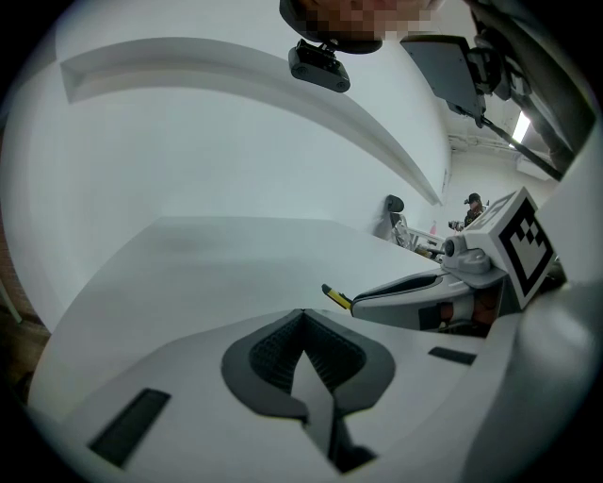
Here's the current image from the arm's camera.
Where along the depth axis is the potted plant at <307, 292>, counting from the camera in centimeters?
potted plant not found
